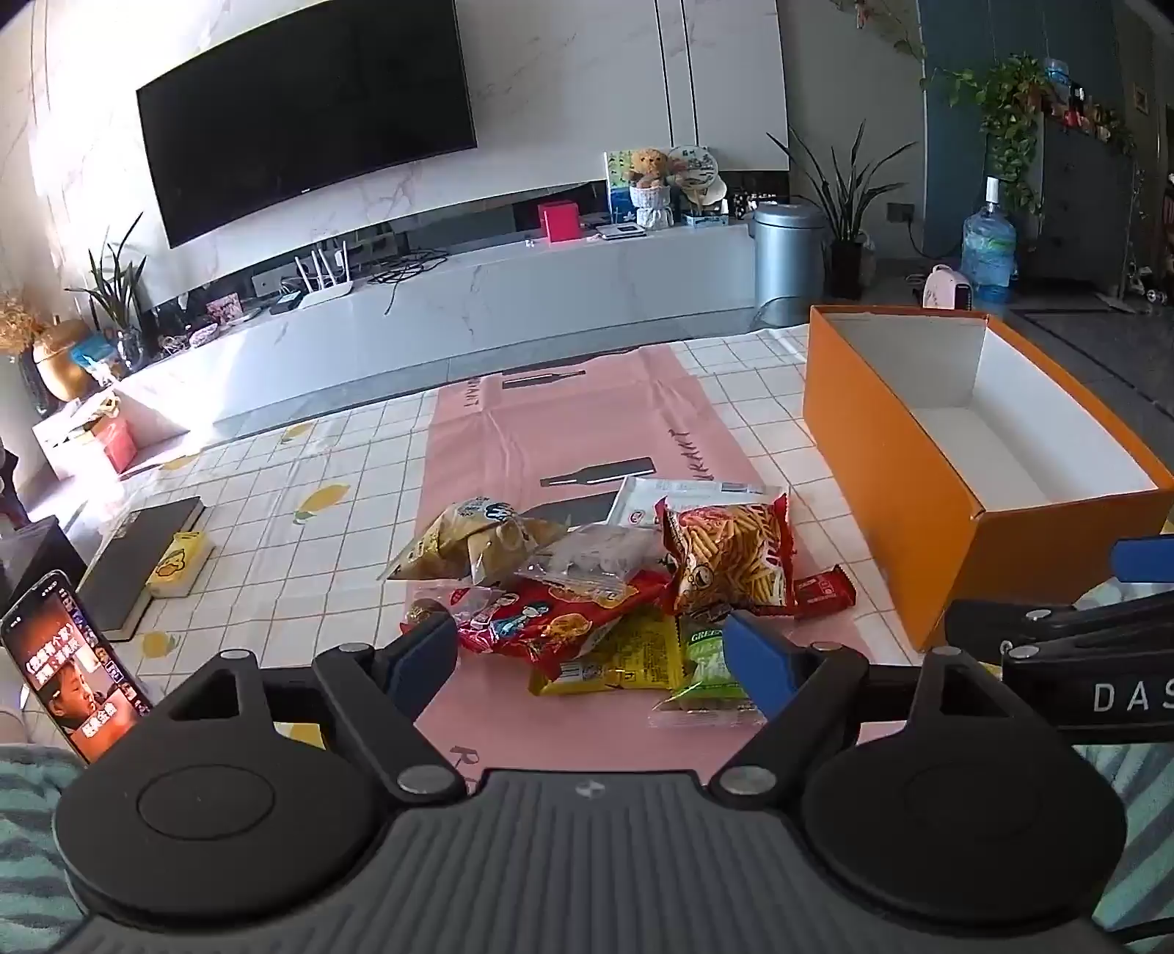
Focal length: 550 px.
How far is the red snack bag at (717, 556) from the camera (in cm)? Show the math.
Actual size ~ 7.0 cm
Endpoints: (673, 558), (791, 553)
Size in the image = sqrt((791 - 673)**2 + (558 - 553)**2) = 118 px
Depth = focal length * actual size / size in the image = 550 * 7.0 / 118 = 32.6 cm
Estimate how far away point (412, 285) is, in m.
1.59
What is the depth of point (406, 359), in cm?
172.2
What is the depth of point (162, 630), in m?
0.37
